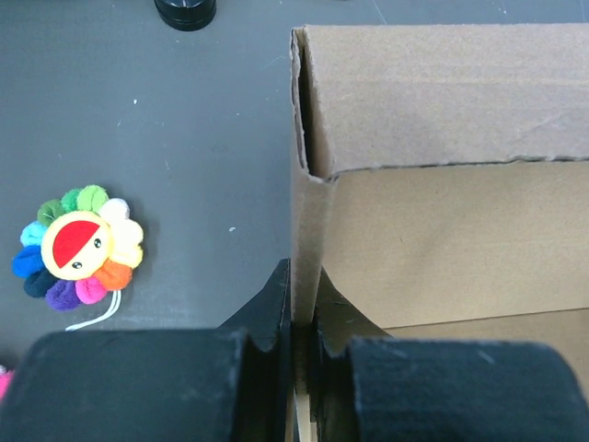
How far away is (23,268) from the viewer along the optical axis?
0.653ft

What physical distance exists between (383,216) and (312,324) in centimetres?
7.5

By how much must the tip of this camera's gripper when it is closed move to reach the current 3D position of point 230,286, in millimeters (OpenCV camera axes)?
(-44, 22, 76)

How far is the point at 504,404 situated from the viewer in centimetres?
3.0

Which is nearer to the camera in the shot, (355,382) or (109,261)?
(355,382)

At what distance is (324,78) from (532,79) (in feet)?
0.147

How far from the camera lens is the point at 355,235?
15.6cm

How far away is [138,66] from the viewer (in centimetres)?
24.0

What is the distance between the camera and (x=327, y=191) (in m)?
0.062

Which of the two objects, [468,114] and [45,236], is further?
[45,236]

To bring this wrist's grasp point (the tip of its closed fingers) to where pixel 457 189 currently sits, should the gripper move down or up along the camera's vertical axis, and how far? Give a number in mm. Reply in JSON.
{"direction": "up", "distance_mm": 32}

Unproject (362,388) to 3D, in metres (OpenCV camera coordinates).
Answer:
(0.005, 0.014, 0.031)

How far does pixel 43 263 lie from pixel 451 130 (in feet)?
0.727

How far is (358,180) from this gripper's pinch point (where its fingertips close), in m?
0.043

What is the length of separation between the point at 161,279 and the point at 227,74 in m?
0.144

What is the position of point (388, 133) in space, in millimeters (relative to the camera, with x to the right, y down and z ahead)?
(16, -16, 66)

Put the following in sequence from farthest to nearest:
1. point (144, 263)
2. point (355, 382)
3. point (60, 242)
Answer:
1. point (144, 263)
2. point (60, 242)
3. point (355, 382)

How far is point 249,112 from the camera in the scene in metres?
0.244

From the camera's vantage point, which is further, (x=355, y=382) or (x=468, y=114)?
(x=468, y=114)

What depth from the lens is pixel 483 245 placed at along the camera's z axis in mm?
167

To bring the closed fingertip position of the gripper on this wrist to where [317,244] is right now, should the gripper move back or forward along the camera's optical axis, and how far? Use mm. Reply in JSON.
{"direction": "back", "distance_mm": 78}

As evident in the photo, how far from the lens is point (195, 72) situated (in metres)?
0.244

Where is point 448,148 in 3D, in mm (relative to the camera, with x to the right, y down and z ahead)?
(26, -13, 63)

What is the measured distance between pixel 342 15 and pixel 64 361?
291 mm

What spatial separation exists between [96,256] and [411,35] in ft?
0.626

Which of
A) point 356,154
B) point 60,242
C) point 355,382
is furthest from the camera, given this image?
point 60,242

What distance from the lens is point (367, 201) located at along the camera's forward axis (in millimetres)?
144
